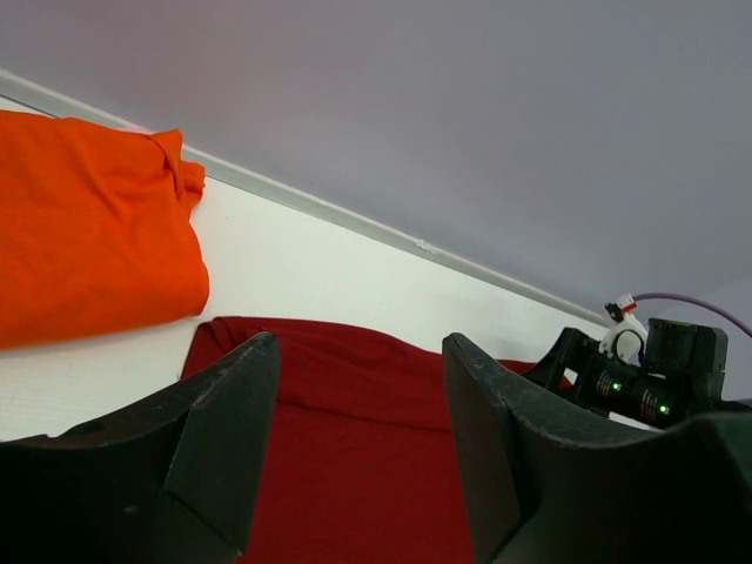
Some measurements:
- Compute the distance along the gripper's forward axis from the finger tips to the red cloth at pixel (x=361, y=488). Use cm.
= 5.0
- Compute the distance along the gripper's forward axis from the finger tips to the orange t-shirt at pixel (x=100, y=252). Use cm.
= 17.1
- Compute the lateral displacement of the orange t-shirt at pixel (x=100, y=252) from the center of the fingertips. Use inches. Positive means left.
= +8.5
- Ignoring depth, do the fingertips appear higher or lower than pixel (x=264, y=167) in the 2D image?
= lower
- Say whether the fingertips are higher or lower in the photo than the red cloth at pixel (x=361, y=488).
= higher
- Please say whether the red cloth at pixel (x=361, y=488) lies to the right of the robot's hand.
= no
